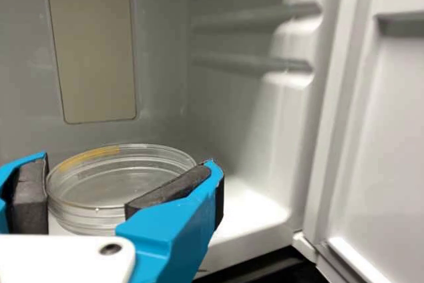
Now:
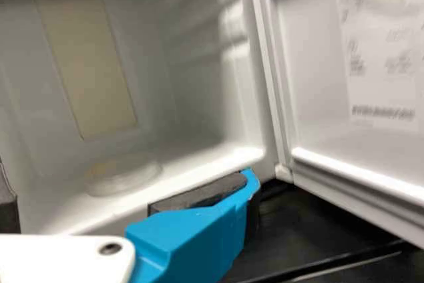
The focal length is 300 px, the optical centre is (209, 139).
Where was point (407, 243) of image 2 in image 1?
out of view
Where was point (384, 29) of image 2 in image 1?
out of view
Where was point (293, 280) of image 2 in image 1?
out of view
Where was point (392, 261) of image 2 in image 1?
out of view
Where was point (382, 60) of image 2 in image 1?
out of view
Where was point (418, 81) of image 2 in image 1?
out of view
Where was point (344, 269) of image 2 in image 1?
out of view
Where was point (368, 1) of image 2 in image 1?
out of view
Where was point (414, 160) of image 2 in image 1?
out of view
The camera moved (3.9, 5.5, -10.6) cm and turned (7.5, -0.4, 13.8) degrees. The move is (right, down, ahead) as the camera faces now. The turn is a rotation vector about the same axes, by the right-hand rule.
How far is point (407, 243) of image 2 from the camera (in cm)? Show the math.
In image 1: out of view, so can't triangulate
Estimated depth ≈ 30.5 cm
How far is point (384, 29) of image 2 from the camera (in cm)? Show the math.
In image 1: out of view, so can't triangulate
Estimated depth ≈ 19.0 cm
